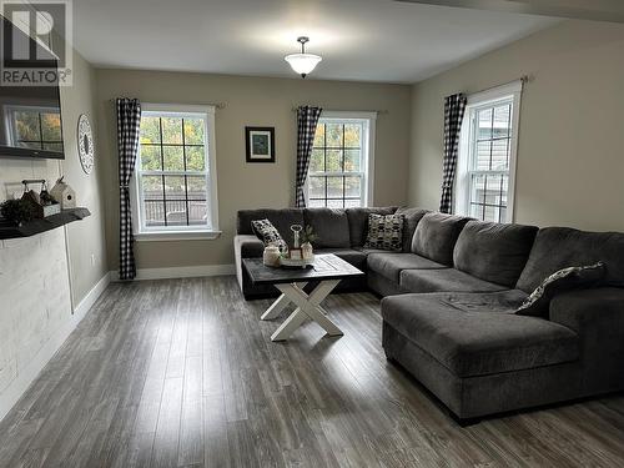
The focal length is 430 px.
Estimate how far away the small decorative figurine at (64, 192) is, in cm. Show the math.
Edges: (55, 181), (75, 207)
True size ≈ 25.1 cm
Apparent size = √((75 - 55)² + (207 - 181)²) = 33 px
Distance = focal length × true size / apparent size = 430 × 25.1 / 33 = 327.1 cm
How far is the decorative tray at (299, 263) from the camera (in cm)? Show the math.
Edges: (279, 261), (314, 265)
True size ≈ 29.2 cm
Apparent size = √((314 - 279)² + (265 - 261)²) = 35 px
Distance = focal length × true size / apparent size = 430 × 29.2 / 35 = 358.7 cm
